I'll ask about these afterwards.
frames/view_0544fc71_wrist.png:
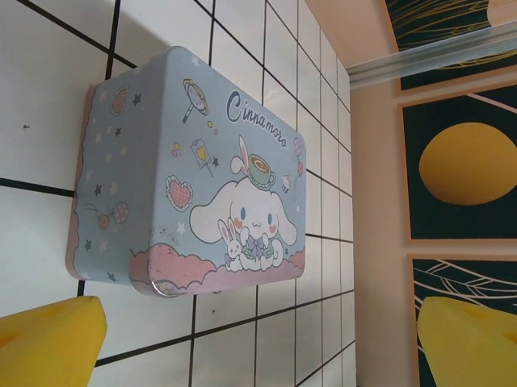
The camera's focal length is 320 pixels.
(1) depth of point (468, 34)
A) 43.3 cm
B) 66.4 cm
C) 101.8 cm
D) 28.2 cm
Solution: B
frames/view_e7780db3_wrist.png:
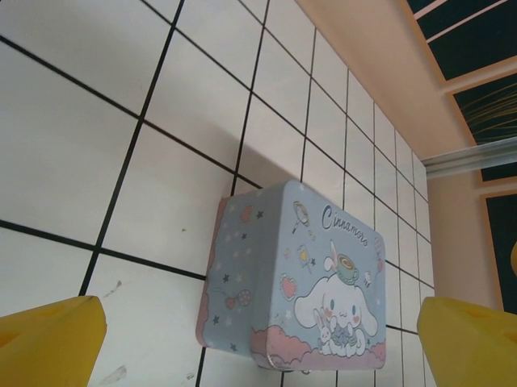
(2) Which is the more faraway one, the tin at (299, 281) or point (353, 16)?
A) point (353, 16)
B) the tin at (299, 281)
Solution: A
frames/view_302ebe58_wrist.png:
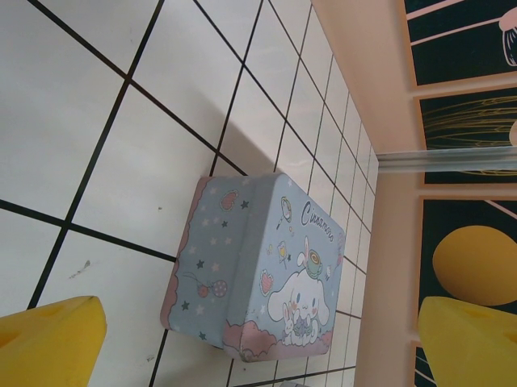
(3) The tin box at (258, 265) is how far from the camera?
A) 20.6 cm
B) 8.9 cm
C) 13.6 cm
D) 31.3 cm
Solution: A
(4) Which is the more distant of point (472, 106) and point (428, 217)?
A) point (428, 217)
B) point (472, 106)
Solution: A
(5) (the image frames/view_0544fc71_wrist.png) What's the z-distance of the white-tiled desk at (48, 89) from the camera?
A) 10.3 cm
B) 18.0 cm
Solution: B
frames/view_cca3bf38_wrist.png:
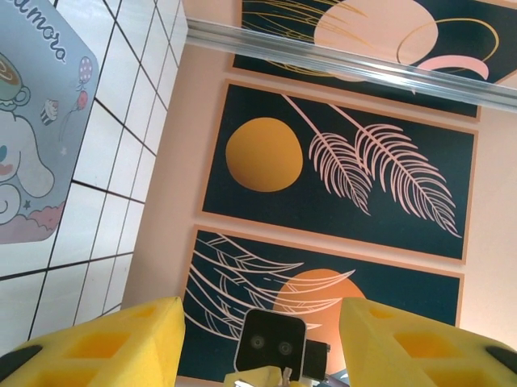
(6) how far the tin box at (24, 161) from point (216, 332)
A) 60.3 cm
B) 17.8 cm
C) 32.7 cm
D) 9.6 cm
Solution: A
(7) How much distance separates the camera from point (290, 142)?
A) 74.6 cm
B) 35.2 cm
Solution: A
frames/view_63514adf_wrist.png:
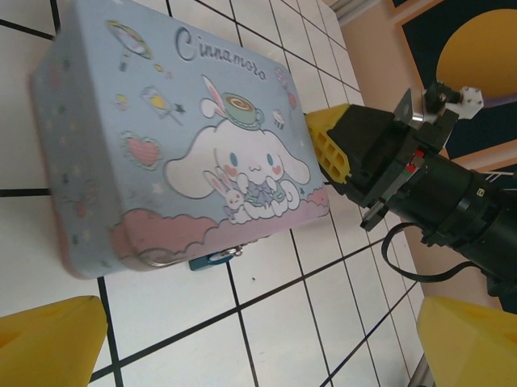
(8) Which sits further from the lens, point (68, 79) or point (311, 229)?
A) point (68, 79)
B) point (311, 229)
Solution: B
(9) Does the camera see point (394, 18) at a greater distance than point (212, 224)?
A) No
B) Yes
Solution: B
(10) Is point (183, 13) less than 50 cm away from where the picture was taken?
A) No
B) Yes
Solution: B
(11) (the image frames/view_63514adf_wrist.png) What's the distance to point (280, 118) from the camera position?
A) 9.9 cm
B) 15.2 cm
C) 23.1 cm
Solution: C
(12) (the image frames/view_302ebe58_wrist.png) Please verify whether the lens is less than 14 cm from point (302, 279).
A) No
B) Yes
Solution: A
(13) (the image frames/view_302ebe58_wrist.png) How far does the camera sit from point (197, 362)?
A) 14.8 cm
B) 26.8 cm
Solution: B
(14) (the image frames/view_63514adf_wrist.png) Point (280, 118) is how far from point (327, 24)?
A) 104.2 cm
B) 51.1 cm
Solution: B
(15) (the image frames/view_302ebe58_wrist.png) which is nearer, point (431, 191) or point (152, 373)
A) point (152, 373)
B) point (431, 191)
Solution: A
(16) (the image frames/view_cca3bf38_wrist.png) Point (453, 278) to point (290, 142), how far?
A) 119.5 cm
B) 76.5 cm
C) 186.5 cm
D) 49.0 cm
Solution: D
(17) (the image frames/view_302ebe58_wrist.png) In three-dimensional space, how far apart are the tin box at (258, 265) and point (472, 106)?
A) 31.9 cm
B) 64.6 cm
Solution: B
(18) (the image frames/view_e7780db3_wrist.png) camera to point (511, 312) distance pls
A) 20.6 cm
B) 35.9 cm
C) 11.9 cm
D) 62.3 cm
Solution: D
